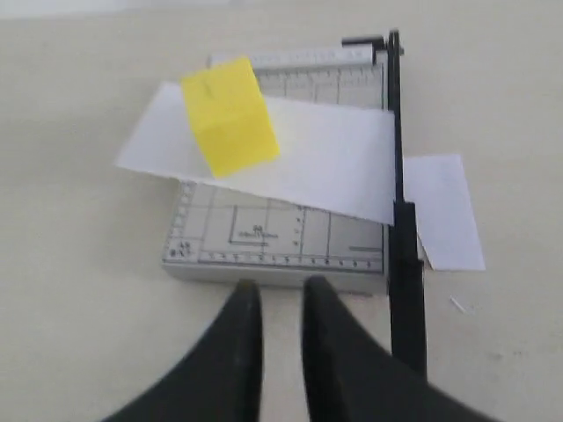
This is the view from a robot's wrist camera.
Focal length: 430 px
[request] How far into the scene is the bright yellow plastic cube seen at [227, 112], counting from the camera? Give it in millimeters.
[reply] 330 millimeters
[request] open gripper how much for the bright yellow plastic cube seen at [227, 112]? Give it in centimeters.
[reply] 5.8 centimeters
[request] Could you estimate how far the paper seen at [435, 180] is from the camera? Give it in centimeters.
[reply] 37.4 centimeters
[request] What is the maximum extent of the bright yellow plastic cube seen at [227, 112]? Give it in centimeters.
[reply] 8.6 centimeters
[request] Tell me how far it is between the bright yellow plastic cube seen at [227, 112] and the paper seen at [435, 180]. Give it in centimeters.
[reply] 18.6 centimeters
